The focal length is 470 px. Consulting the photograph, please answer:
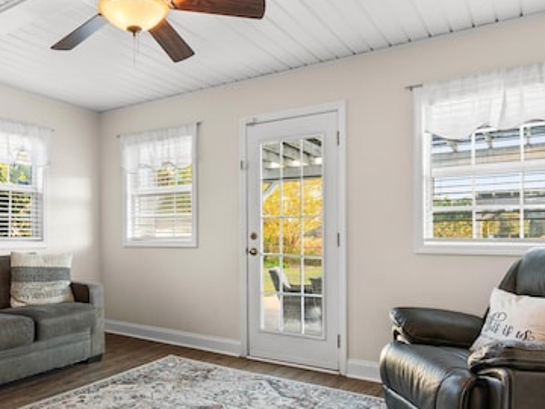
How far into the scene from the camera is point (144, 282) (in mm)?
4860

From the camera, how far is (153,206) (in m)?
4.90

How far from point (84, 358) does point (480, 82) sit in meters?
3.56

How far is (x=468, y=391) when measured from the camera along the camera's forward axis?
220 centimetres

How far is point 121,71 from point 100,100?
37.6 inches

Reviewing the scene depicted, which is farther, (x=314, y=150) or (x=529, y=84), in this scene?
(x=314, y=150)

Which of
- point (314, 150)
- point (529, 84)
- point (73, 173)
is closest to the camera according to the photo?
point (529, 84)

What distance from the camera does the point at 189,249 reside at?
4623mm

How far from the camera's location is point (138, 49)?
3.53 meters

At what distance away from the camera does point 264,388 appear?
334 cm

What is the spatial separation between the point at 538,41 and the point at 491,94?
40 cm

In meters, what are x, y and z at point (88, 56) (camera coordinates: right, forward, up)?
(-1.44, 3.59, 1.15)

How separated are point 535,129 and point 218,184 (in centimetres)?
244

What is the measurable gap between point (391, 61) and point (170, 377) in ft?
9.58

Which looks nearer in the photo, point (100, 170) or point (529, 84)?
point (529, 84)

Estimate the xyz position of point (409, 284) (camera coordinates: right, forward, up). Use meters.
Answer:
(0.98, 3.69, -0.59)

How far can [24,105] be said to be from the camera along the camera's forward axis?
14.3ft

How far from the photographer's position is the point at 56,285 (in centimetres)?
381

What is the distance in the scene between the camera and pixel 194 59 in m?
3.85

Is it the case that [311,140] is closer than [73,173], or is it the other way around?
[311,140]

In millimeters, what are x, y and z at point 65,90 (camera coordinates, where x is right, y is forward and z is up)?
(-1998, 4386, 1108)

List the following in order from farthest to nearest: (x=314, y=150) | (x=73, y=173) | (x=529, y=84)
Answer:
1. (x=73, y=173)
2. (x=314, y=150)
3. (x=529, y=84)

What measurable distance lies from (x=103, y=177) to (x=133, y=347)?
77.0 inches
